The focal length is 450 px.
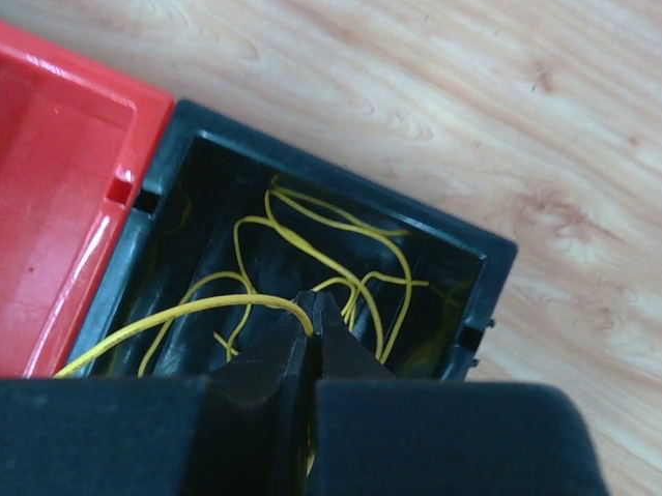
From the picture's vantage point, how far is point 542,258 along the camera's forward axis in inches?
8.86

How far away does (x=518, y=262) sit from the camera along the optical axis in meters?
0.224

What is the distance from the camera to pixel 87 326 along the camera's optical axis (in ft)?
0.451

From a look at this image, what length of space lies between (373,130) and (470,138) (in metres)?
0.050

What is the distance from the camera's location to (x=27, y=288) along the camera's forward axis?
210 mm

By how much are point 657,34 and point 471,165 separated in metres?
0.121

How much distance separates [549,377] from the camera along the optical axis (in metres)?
0.225

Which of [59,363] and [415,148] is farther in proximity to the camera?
[415,148]

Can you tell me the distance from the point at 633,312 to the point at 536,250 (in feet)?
0.201

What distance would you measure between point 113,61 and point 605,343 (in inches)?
11.19

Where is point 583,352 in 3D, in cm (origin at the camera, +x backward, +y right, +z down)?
(-22.6, 13.0, 5.4)

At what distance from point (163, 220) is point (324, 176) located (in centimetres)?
5.4

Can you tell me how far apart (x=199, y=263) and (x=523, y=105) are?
180 millimetres

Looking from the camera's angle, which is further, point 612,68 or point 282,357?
point 612,68

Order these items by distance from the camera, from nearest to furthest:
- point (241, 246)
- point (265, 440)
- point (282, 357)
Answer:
point (265, 440) → point (282, 357) → point (241, 246)

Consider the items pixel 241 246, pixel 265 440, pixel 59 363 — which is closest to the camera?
pixel 265 440

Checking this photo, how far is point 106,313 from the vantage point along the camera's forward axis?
0.138 metres

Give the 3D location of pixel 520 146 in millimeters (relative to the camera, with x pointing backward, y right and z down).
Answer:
(-224, 96, -52)

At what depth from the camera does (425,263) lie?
21.0 cm

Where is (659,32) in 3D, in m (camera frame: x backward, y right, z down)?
(-0.227, 0.171, -0.112)

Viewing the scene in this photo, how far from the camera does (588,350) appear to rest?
0.742 feet

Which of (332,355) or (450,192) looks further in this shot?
(450,192)

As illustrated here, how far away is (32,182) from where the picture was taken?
0.210m
